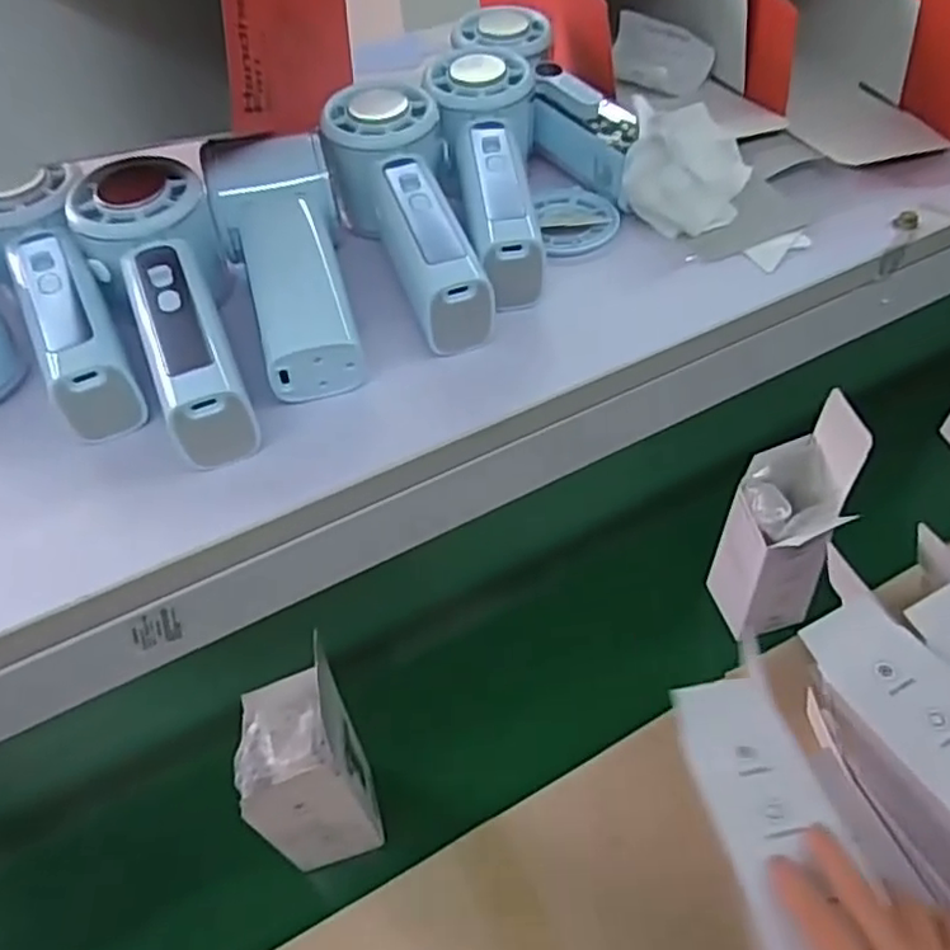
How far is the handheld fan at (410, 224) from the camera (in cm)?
35.9
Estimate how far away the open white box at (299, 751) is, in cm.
59.2
